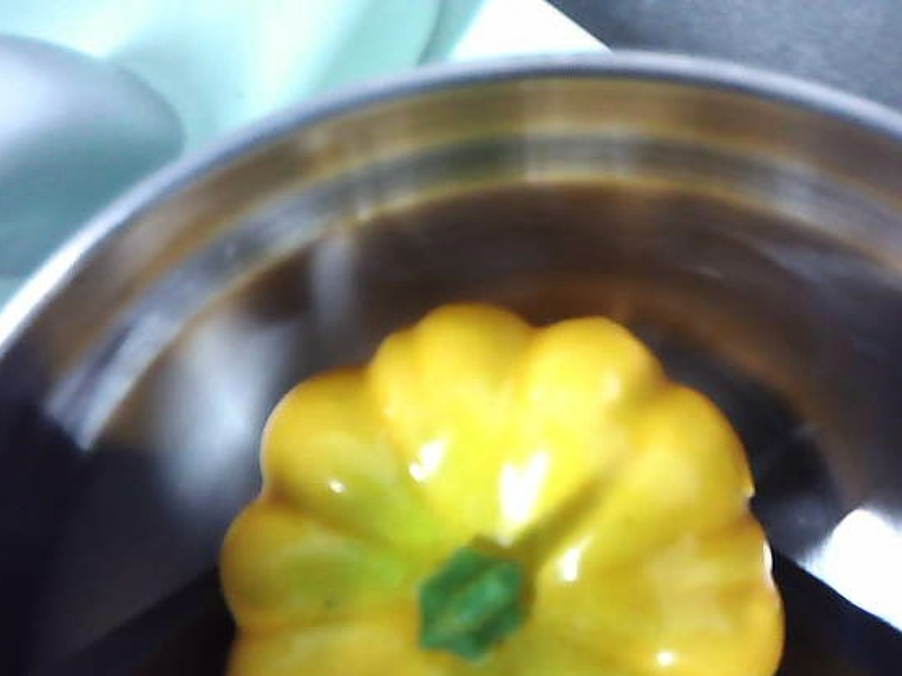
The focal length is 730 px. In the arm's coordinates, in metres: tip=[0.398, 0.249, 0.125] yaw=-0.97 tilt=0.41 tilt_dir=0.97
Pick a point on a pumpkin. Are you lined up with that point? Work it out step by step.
Pumpkin: pixel (502, 572)
Where the gripper would land: (503, 566)
Error right in the image ≈ 0.005 m
Error up in the image ≈ 0.010 m
Image right, in the arm's axes = (cos(yaw), sin(yaw)) = (cos(-0.97), sin(-0.97)) = (0.565, -0.825)
Image up, in the arm's axes = (-sin(yaw), cos(yaw)) = (0.825, 0.565)
Move = error right * image right + error up * image up = 0.005 * (0.565, -0.825) + 0.010 * (0.825, 0.565) = (0.011, 0.002) m
Target = tip + move = (0.398, 0.249) + (0.011, 0.002) = (0.409, 0.251) m
Length of the move = sqrt(0.011^2 + 0.002^2) = 0.011 m
Lined up (within 0.02 m)? 0.011 < 0.02, so yes
